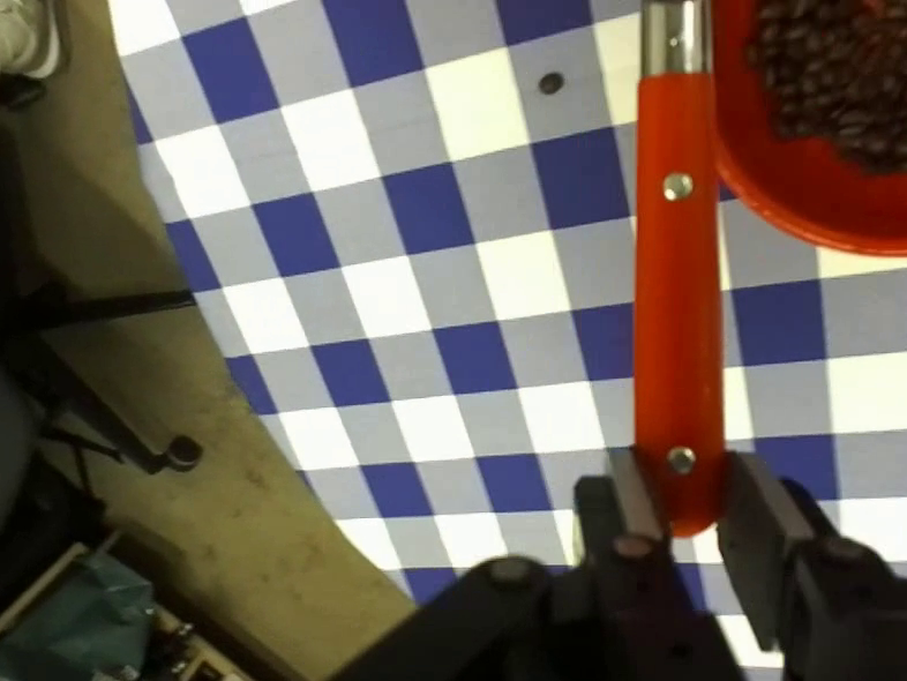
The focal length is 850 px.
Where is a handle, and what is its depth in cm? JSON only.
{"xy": [677, 290], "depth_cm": 16.5}
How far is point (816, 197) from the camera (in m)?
0.341
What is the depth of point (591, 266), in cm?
42.3
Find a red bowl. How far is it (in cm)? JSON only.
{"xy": [902, 215], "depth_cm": 33.5}
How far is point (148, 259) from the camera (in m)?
1.479
